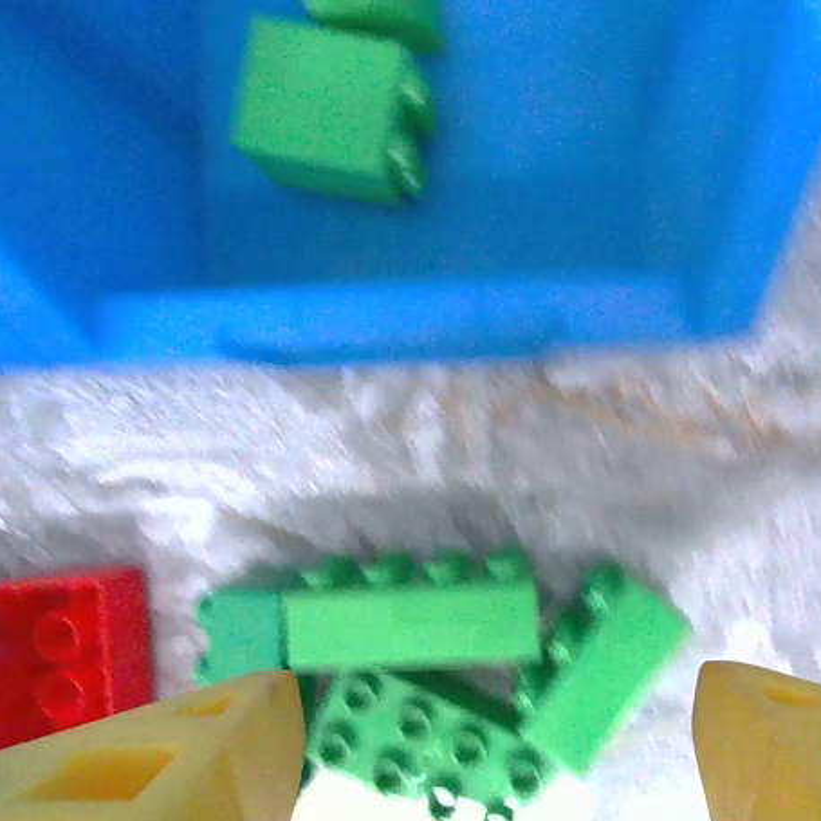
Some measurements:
If the blue tray at x=623, y=154 were pushed directly away from the centre of the photo, which way would it move in the image, right or left?
(A) right
(B) left

(A)

If the items were numbered upward starting from the bottom of the picture, which of the green brick at x=446, y=612 or the green lego at x=334, y=116 gets the smaller number?
(A) the green lego
(B) the green brick

(B)

Using the usual image convention with the origin at the top-left corner, which has a greater row index: the green lego at x=334, y=116 or the green brick at x=446, y=612?
(A) the green lego
(B) the green brick

(B)

